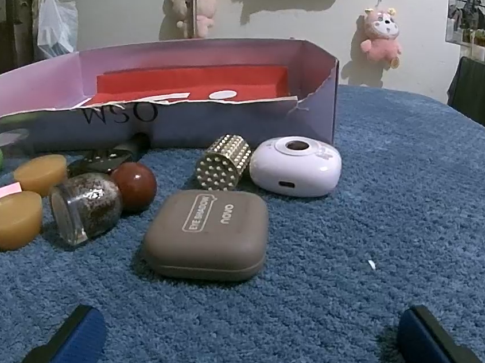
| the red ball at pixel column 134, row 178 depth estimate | 0.168 m |
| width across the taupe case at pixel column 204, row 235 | 0.047 m |
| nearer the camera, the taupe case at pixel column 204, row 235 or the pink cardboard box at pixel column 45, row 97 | the taupe case |
